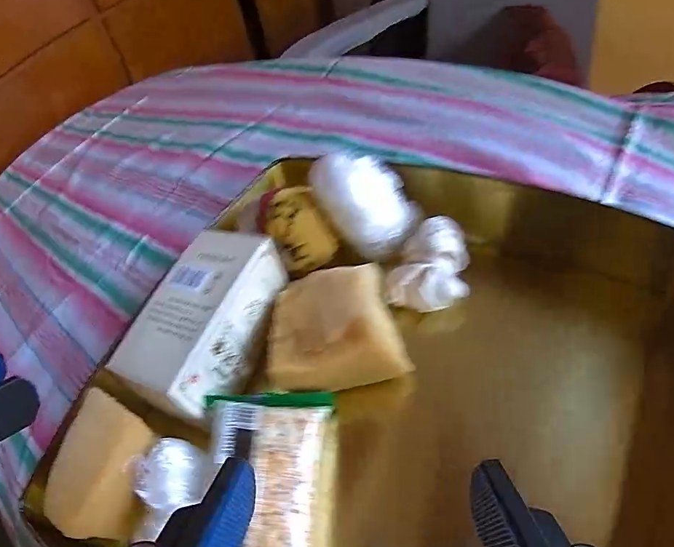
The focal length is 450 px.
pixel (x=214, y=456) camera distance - 17.4 cm
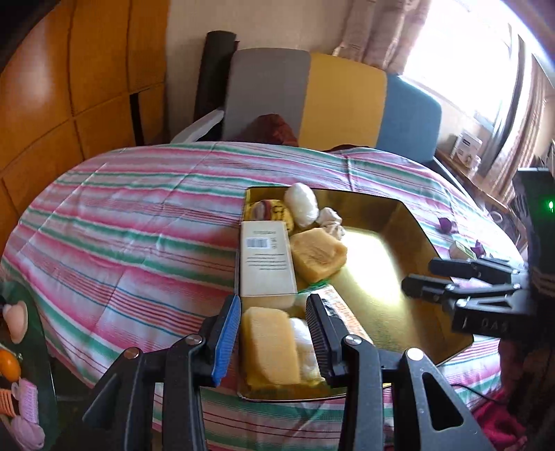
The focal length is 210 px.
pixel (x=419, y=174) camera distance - 47.4 cm
